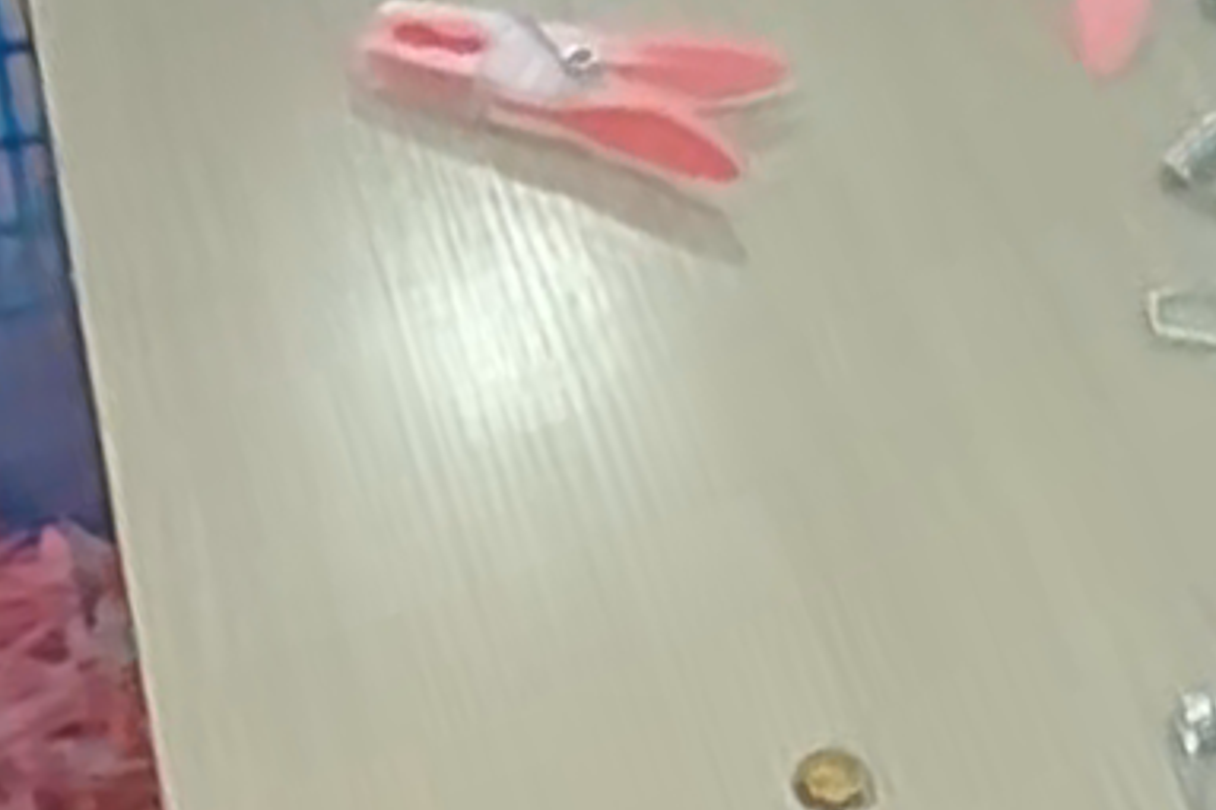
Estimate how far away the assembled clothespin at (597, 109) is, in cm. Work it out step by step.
Endpoints: (360, 46), (779, 98)
Real size: about 7.9 cm
Apparent size = sqrt((779 - 360)^2 + (98 - 46)^2) = 422 px
Focal length: about 2390 px
Depth = focal length * real size / apparent size = 2390 * 7.9 / 422 = 44.7 cm
